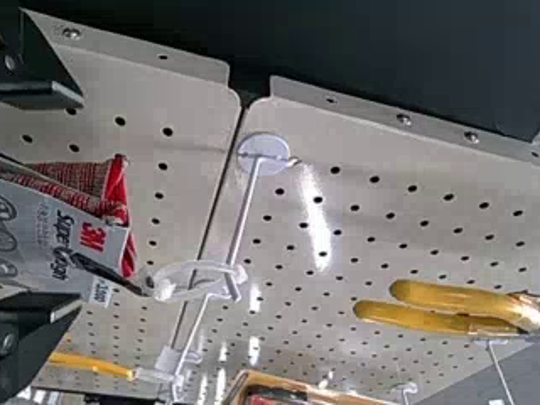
What's the distance to the hook at pixel (242, 225) from the camera position? (Unit: metres)
Answer:
Around 0.202m.
i need the depth for the point at (26, 210)
(Unit: metres)
Answer:
I'd say 0.132m.
Which is farther away in this picture, the point at (294, 275) or the point at (53, 179)?
Answer:
The point at (294, 275) is deeper.
